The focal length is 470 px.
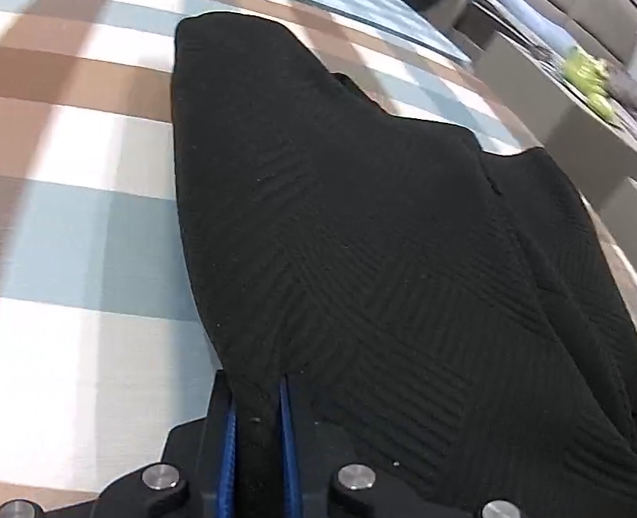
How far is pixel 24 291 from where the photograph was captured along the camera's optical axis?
15.6cm

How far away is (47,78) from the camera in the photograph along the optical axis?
25.0cm

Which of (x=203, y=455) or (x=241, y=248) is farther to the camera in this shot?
(x=241, y=248)

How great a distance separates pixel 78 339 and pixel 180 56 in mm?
197

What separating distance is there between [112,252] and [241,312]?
2.86 inches

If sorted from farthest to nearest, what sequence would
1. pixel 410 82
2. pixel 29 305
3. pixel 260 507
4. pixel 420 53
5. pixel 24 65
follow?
1. pixel 420 53
2. pixel 410 82
3. pixel 24 65
4. pixel 29 305
5. pixel 260 507

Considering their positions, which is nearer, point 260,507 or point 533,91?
point 260,507

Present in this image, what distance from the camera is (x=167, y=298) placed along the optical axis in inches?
7.28

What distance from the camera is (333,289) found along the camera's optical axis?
181mm

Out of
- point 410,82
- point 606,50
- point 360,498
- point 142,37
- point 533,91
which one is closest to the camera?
point 360,498

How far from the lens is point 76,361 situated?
0.15 meters

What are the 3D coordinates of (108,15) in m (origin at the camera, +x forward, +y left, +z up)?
(0.343, 0.176, 0.215)

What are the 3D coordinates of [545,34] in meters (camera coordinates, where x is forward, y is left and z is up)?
(2.357, -1.401, 1.319)

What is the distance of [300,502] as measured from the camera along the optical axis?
0.248ft

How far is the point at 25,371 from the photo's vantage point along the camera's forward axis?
13.6 centimetres

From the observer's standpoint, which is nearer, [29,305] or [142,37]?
[29,305]

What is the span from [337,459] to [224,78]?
22.8cm

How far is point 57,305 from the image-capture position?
15.9 cm

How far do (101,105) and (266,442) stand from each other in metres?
0.23

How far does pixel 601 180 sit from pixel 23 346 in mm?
1184

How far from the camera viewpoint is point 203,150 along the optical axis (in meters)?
0.21

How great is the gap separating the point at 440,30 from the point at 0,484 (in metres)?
3.19

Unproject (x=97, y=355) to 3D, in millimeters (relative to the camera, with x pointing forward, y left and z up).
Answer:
(154, 79, -35)
